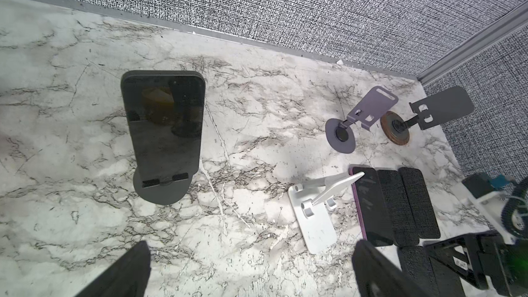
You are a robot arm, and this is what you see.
If the black phone @ (162, 95) is to end up where the purple-edged phone @ (373, 214) is now, must it go right or left in the camera view? right
Which wording, closer to or farther from, turns 'the black phone @ (162, 95) is ___ the lens than the purple-edged phone @ (373, 214)' into an incorrect statement? farther from
Annotating this image, I draw a line starting at the gripper and ending at the purple-edged phone @ (373, 214). Does it head left or right? right
